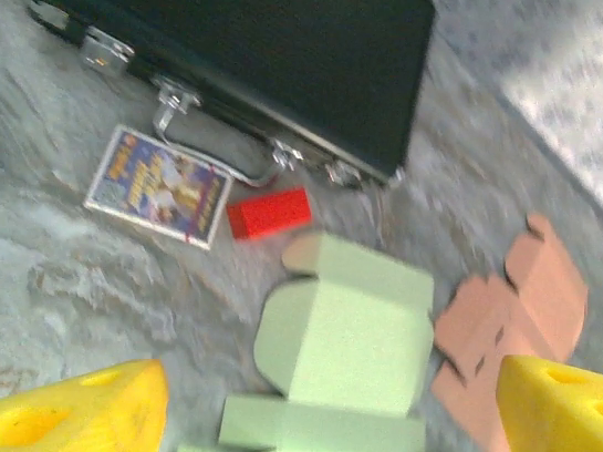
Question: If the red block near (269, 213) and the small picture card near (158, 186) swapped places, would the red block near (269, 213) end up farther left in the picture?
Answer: Yes

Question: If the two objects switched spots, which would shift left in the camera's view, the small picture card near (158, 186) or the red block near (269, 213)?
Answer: The red block

